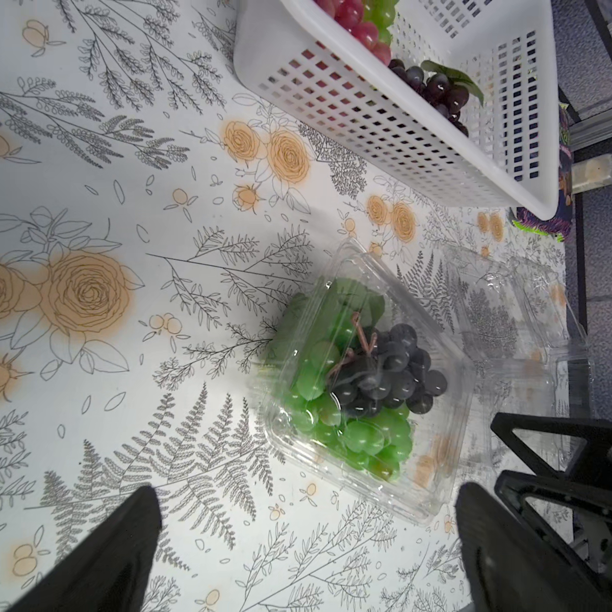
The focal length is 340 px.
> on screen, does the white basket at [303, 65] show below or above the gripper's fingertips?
In the shot, the white basket at [303, 65] is above the gripper's fingertips.
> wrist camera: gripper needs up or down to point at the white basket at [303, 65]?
Up, in the camera frame.
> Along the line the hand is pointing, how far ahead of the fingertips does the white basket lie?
Still 7.1 inches.
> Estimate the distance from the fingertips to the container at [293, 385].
Something like 4.3 inches.
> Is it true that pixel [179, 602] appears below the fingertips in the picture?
Yes.
